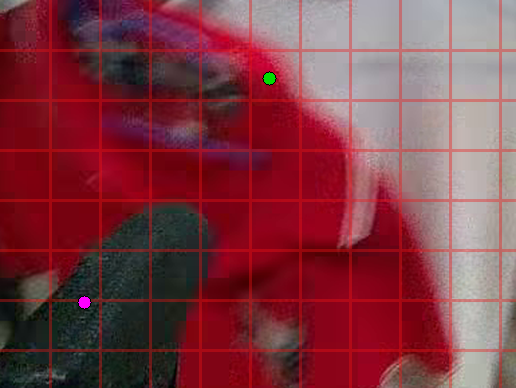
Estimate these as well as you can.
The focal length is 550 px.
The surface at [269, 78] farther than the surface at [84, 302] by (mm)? 242
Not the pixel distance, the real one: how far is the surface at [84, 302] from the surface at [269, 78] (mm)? 256
